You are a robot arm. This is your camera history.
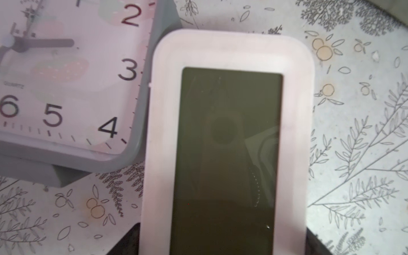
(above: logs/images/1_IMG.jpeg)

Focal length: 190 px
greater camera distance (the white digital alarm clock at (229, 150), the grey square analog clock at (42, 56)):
the grey square analog clock
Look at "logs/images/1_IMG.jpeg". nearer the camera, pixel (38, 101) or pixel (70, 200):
pixel (38, 101)
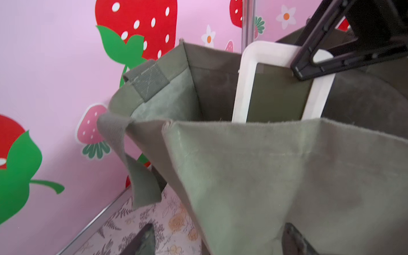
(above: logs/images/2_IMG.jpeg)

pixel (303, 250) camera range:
7.1 centimetres
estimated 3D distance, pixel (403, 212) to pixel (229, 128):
13.9 centimetres
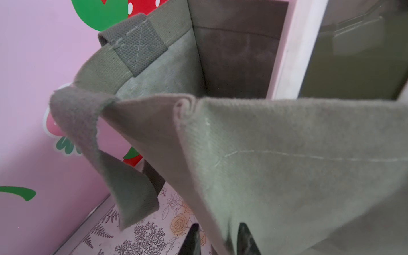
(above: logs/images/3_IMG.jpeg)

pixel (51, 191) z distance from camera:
29.4 centimetres
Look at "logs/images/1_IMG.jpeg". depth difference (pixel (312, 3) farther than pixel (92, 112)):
2.1 centimetres
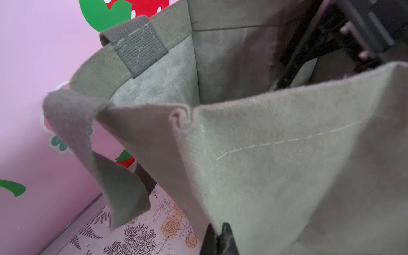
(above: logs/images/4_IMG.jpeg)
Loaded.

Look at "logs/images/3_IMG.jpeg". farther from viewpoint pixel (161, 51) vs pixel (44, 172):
pixel (44, 172)
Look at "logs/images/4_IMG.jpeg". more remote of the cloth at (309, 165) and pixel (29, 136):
pixel (29, 136)
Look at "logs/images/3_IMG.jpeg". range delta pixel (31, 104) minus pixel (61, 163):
-5.2 centimetres
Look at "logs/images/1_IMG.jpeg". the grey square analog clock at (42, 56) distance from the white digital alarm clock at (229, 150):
10.4 centimetres
